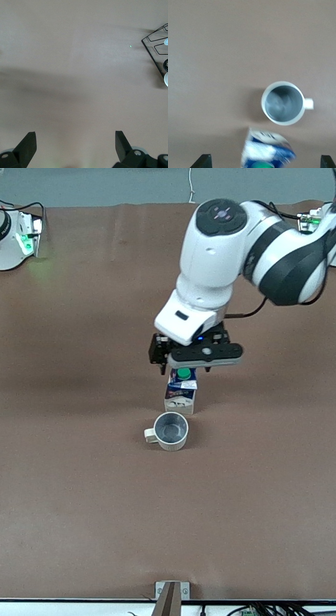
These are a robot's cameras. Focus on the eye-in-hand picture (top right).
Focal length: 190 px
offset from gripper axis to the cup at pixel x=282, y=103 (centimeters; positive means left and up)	[-2.2, +2.1]
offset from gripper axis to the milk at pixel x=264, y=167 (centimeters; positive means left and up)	[+1.2, -6.5]
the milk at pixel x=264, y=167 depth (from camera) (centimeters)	30.3
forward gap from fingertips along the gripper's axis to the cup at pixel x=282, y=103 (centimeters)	28.6
